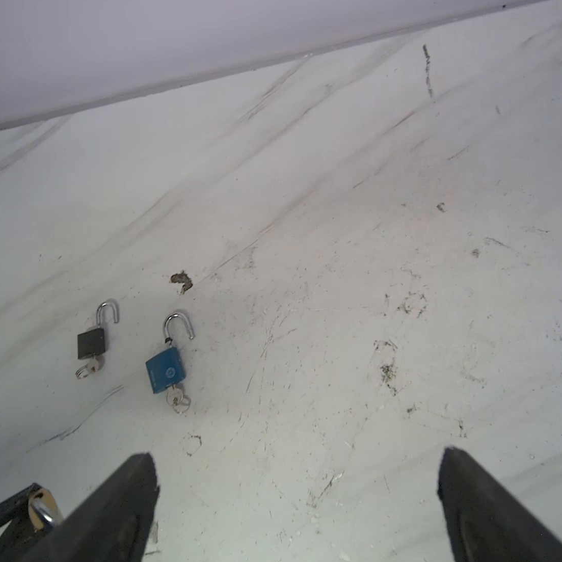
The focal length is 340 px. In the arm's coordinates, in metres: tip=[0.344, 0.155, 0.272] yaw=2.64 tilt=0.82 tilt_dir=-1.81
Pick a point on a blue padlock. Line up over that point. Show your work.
Blue padlock: at (164, 368)
Spot straight below the gripper: (362, 414)
Offset right in the image ≈ -0.208 m
Offset up in the image ≈ 0.044 m
Image right, in the arm's axes = (cos(yaw), sin(yaw)) = (cos(2.64), sin(2.64)) = (-0.877, 0.481)
Image up, in the arm's axes = (-sin(yaw), cos(yaw)) = (-0.481, -0.877)
Move = offset right × image right + offset up × image up = -0.208 × (-0.877, 0.481) + 0.044 × (-0.481, -0.877) = (0.161, -0.139) m
Goal = tip + move = (0.344, 0.155) + (0.161, -0.139) = (0.505, 0.016) m
Distance to move = √(0.161² + (-0.139)²) = 0.213 m
Lined up before the move (within 0.02 m)? 0.213 ≥ 0.02, so no
